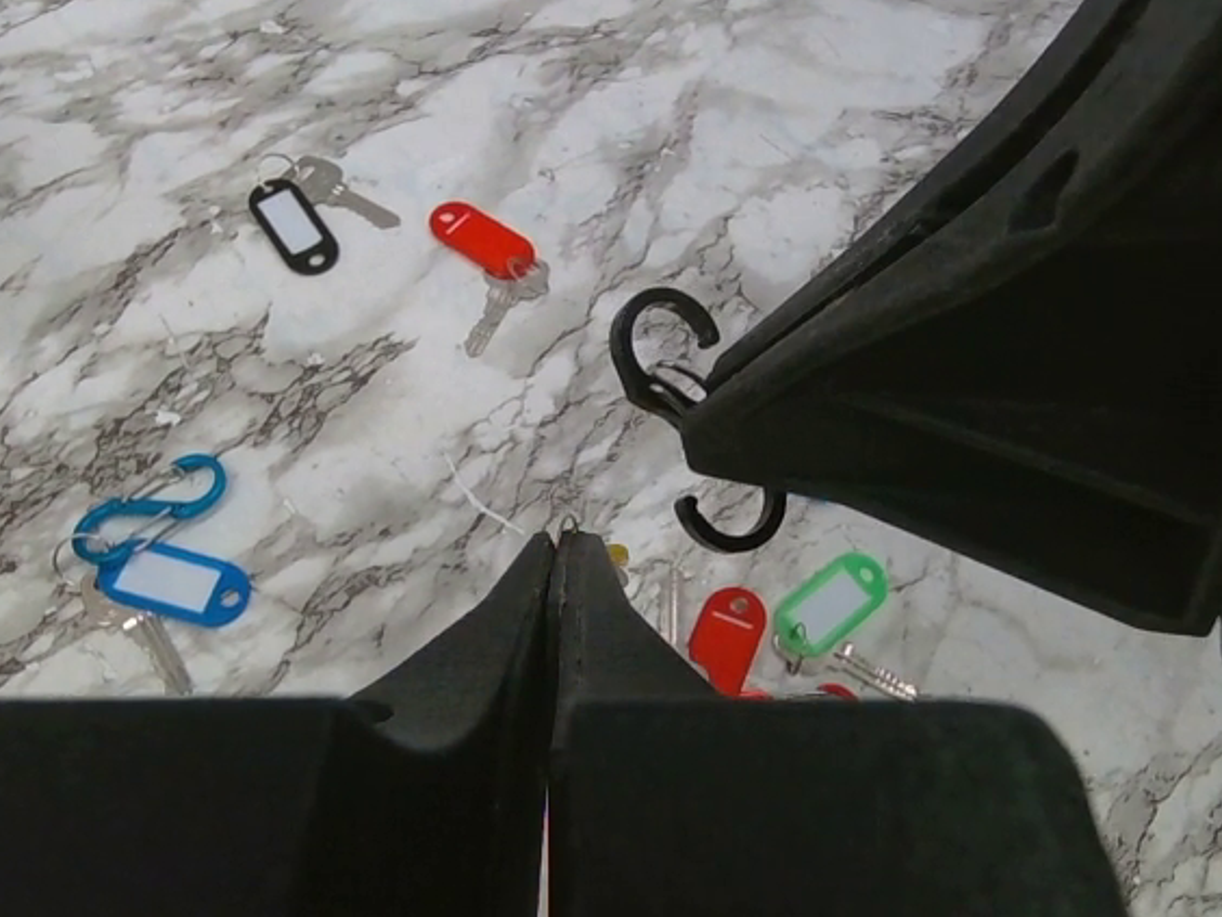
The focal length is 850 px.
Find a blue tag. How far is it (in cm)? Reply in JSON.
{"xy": [170, 584], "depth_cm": 27.5}
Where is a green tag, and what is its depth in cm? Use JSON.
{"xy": [833, 603], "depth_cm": 30.2}
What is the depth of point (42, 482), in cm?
28.7
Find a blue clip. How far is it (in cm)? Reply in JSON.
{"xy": [152, 508], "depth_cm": 28.2}
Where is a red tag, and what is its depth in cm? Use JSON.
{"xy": [488, 241], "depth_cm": 35.0}
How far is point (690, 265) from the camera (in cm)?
36.1
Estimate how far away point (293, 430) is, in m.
0.307
